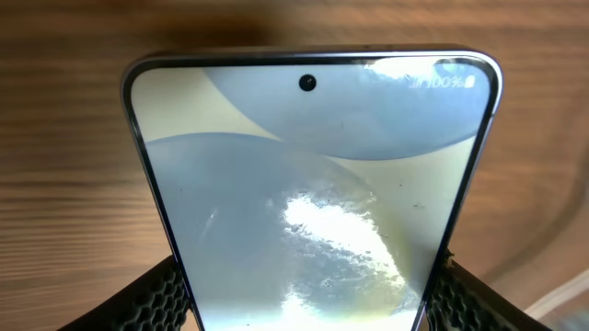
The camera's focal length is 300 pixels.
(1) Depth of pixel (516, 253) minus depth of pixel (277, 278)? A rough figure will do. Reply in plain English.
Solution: The gap is 0.30 m.
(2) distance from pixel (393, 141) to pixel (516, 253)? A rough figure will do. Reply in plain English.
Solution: Best guess: 0.43 m.
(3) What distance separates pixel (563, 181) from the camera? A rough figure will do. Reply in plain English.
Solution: Its depth is about 0.30 m.
